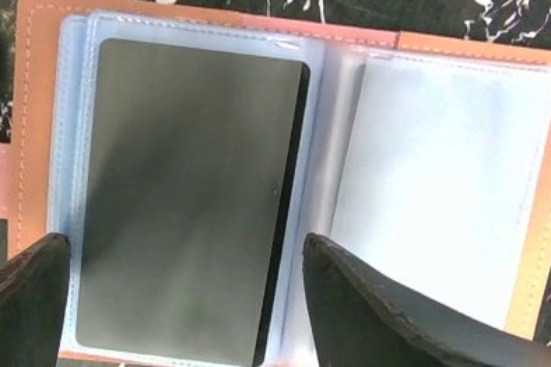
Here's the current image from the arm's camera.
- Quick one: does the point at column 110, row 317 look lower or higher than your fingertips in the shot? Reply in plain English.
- The point at column 110, row 317 is lower in the shot.
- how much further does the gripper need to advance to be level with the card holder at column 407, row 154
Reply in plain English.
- In the gripper's forward direction, the gap from the tips to the card holder at column 407, row 154 measures 20 millimeters.
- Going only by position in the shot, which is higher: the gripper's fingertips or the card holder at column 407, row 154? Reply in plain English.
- In the shot, the card holder at column 407, row 154 appears higher than the gripper's fingertips.
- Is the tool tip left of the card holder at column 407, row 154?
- yes
